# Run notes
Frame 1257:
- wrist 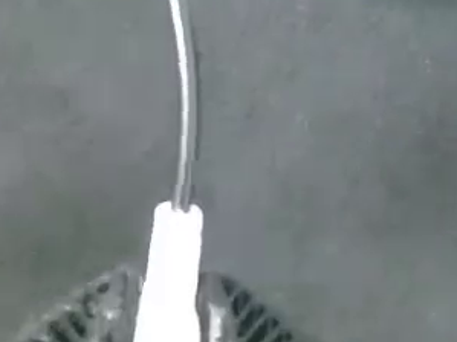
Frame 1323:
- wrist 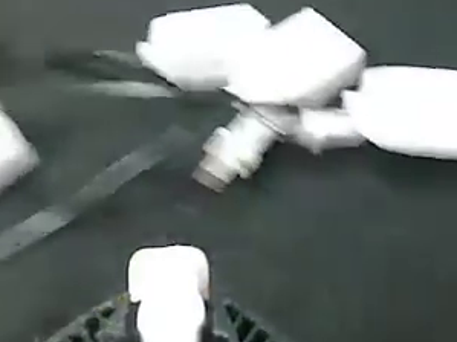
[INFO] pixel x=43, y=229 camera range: 12.4 inches
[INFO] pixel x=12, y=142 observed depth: 12.5 inches
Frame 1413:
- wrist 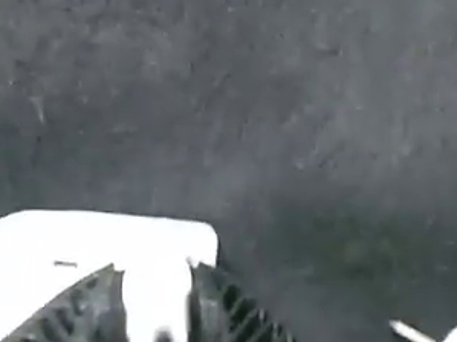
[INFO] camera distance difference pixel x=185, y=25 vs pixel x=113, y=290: 1.4 inches
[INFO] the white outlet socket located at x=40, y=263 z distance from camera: 5.9 inches
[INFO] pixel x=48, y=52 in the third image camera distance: 6.3 inches
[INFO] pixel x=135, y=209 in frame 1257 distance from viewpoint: 8.8 inches
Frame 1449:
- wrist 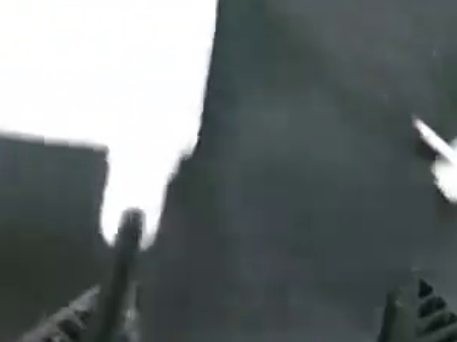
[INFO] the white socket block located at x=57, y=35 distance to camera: 4.8 inches
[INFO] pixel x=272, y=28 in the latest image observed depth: 5.3 inches
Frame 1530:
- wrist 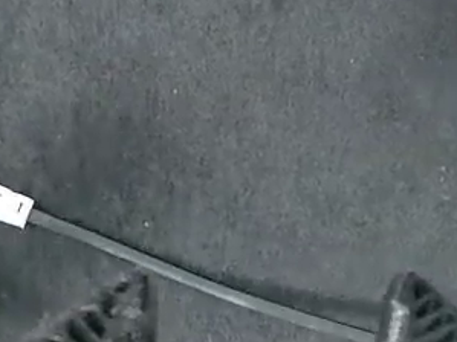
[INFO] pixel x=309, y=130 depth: 8.7 inches
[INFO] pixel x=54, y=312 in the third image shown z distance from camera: 4.4 inches
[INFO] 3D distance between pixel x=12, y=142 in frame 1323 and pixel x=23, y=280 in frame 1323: 2.5 inches
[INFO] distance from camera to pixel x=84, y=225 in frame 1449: 6.1 inches
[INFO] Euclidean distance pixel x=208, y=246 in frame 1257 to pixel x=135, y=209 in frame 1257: 1.1 inches
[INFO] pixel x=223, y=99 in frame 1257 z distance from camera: 8.4 inches
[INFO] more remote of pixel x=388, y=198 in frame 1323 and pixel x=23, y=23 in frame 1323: pixel x=23, y=23 in frame 1323
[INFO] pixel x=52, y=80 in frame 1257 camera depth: 8.3 inches
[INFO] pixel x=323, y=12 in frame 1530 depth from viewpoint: 8.3 inches
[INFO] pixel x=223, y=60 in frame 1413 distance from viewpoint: 6.1 inches
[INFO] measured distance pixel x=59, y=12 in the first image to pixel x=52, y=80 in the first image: 0.8 inches
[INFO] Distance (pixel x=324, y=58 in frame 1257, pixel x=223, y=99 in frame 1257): 1.3 inches
